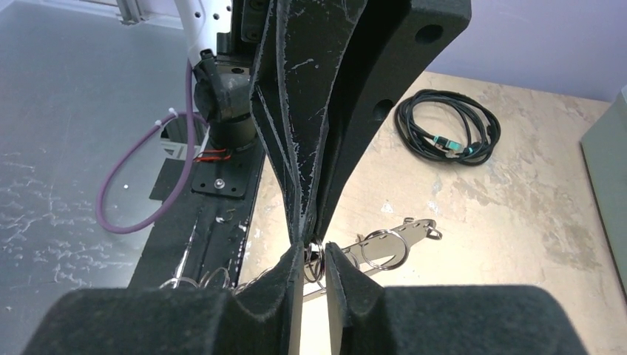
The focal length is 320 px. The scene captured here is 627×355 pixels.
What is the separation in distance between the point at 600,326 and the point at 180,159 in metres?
0.576

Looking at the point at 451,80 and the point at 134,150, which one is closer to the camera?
the point at 134,150

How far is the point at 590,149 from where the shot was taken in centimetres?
54.6

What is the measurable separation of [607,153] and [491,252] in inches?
10.75

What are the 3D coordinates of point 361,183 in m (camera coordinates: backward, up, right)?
(-0.466, -0.003, 0.061)

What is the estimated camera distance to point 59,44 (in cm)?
54.1

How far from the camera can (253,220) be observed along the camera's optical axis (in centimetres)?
41.1

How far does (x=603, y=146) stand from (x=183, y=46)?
0.734 metres

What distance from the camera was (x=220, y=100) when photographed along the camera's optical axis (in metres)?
0.348

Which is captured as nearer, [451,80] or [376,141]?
[376,141]

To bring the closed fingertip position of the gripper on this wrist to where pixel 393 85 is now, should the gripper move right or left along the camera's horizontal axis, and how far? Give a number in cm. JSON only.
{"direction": "right", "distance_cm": 2.7}

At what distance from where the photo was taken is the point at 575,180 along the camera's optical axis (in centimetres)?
52.8

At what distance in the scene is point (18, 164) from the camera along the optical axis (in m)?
0.403

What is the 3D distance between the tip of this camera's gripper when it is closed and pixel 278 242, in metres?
0.260

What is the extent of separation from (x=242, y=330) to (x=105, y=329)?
0.052ft

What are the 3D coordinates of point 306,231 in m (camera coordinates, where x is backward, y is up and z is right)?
(-0.149, -0.023, -0.006)

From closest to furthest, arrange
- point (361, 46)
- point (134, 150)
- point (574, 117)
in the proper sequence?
point (361, 46) < point (134, 150) < point (574, 117)

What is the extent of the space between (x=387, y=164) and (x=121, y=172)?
37.2 cm

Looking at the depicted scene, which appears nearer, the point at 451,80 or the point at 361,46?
the point at 361,46

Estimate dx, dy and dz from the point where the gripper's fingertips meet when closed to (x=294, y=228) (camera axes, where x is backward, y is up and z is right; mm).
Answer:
(-2, 4, -10)

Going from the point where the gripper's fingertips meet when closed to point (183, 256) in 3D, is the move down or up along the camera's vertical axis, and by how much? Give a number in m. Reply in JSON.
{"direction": "down", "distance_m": 0.059}

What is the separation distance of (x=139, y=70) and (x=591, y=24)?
80.1 centimetres

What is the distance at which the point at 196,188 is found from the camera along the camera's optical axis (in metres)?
0.412

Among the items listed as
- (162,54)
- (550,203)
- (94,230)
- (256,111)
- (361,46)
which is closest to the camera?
(361,46)

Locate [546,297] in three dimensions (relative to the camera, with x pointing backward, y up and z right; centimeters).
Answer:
(-3.4, -1.2, 2.4)

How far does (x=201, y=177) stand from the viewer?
42.3cm

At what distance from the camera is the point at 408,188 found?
47.1 centimetres
